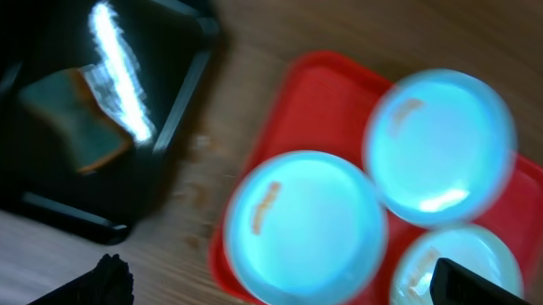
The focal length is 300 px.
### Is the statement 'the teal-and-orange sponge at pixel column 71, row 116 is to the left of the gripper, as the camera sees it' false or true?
True.

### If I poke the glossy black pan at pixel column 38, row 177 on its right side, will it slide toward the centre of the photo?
No.

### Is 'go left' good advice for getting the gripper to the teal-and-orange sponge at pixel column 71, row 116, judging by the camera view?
Yes.

